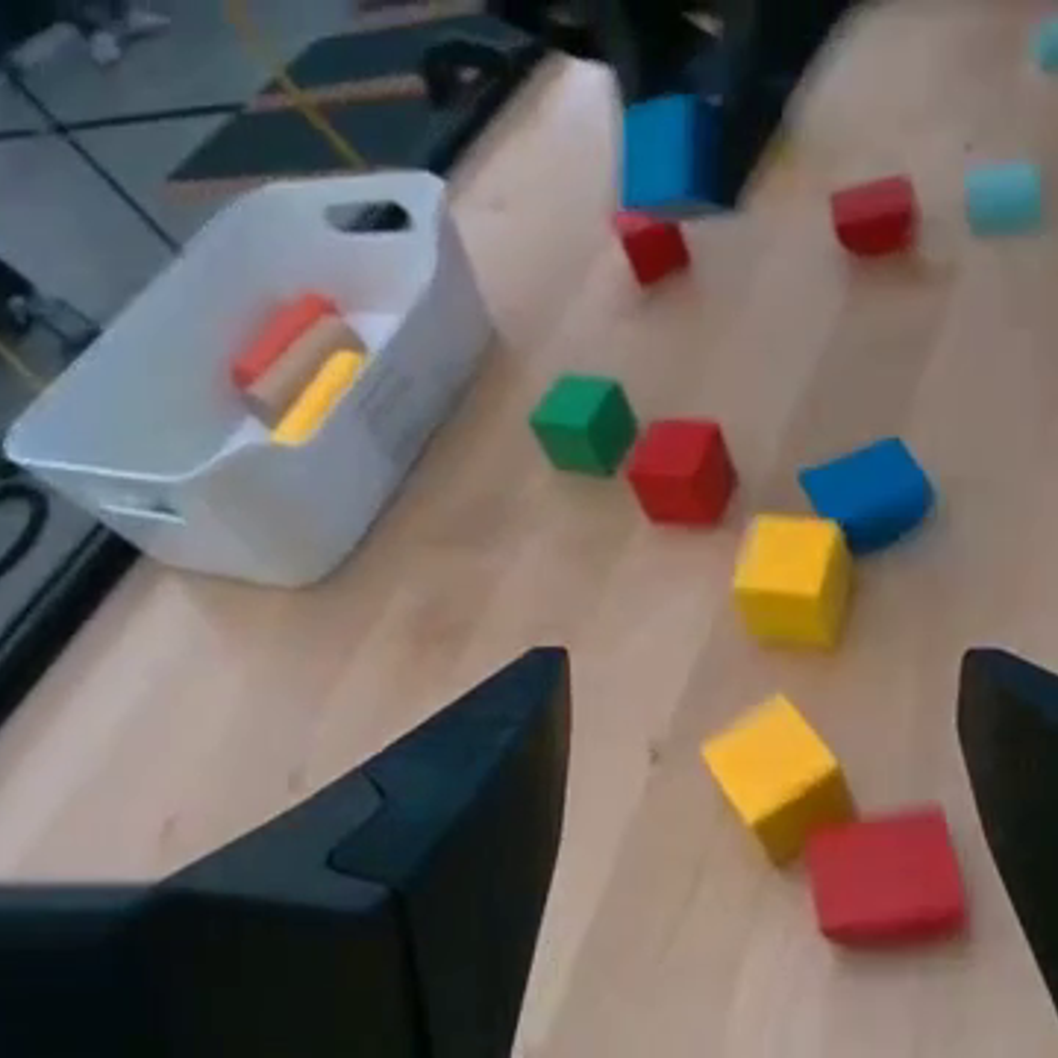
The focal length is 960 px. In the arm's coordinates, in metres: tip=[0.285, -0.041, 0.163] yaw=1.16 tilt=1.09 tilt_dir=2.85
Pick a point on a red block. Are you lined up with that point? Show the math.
Red block: pixel (886, 877)
Where the gripper would land if lowered vertically: below the picture
Gap right in the picture: about 0.009 m
Gap up in the picture: about 0.040 m
Picture right, in the arm's axes = (cos(yaw), sin(yaw)) = (cos(1.16), sin(1.16)) = (0.399, 0.917)
Picture up, in the arm's axes = (-sin(yaw), cos(yaw)) = (-0.917, 0.399)
Move = gap right * picture right + gap up * picture up = 0.009 * (0.399, 0.917) + 0.040 * (-0.917, 0.399) = (-0.033, 0.024) m
Goal = tip + move = (0.285, -0.041) + (-0.033, 0.024) = (0.252, -0.017) m
Length of the move = sqrt((-0.033)^2 + 0.024^2) = 0.041 m
Lined up (within 0.02 m)? 0.041 >= 0.02, so no
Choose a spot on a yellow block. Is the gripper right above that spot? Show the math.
Yellow block: pixel (777, 771)
Where the gripper would land if lowered vertically: below the picture
Gap right in the picture: about -0.016 m
Gap up in the picture: about 0.068 m
Picture right, in the arm's axes = (cos(yaw), sin(yaw)) = (cos(1.16), sin(1.16)) = (0.399, 0.917)
Picture up, in the arm's axes = (-sin(yaw), cos(yaw)) = (-0.917, 0.399)
Move = gap right * picture right + gap up * picture up = -0.016 * (0.399, 0.917) + 0.068 * (-0.917, 0.399) = (-0.069, 0.012) m
Goal = tip + move = (0.285, -0.041) + (-0.069, 0.012) = (0.216, -0.029) m
Length of the move = sqrt((-0.069)^2 + 0.012^2) = 0.070 m
Lined up (within 0.02 m)? 0.070 >= 0.02, so no
